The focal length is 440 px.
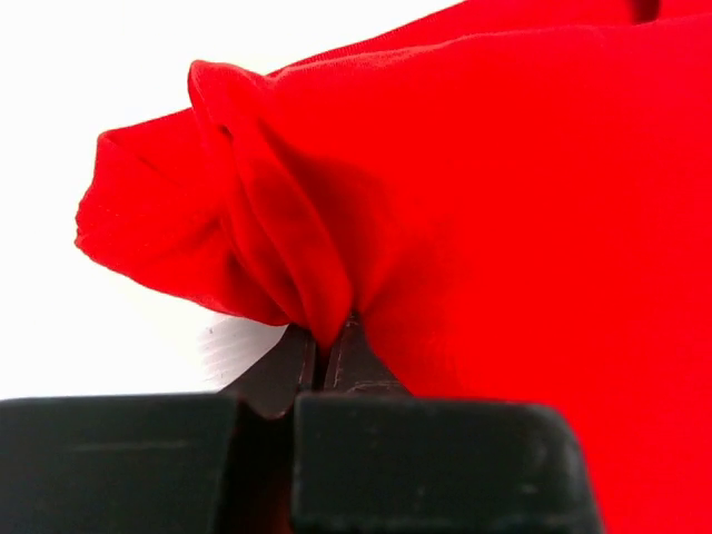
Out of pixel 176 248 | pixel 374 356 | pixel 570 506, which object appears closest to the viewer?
pixel 570 506

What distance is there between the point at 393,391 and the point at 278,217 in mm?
59

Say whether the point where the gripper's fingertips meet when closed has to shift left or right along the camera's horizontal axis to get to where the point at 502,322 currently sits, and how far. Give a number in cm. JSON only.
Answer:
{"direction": "right", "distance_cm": 5.4}

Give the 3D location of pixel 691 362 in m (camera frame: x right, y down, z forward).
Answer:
(0.115, 0.030, 0.144)

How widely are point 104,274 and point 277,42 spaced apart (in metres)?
0.09

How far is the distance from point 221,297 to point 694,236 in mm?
151

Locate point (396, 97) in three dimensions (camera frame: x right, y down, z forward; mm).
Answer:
(14, -49, 123)

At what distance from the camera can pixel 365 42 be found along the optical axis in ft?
0.45

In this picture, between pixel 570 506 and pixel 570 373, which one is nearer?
pixel 570 506

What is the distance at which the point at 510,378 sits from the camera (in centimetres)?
13.9

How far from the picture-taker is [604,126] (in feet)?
0.44

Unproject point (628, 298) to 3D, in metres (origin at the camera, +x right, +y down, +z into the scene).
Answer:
(0.091, 0.009, 0.141)

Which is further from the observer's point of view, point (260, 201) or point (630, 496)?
point (630, 496)

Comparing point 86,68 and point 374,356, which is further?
point 86,68

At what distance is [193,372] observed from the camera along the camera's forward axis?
5.94 inches

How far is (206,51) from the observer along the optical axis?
132 mm

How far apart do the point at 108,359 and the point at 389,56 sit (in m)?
0.13

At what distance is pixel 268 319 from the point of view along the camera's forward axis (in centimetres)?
13.1

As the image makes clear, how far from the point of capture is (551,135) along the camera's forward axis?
0.432 ft

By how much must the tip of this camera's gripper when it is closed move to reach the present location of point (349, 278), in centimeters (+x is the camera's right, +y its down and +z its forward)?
(0.6, -1.5, -2.1)

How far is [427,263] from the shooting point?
0.13 metres

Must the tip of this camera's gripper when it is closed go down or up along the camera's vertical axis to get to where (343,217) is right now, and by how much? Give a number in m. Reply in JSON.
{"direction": "up", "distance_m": 0.032}

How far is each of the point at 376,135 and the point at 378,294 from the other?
0.05 meters

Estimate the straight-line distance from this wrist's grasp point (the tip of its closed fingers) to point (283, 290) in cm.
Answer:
3.3

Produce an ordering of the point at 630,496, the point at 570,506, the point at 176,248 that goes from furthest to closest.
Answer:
the point at 630,496 > the point at 176,248 > the point at 570,506

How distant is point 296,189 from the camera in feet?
0.39

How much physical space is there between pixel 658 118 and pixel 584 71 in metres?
0.03
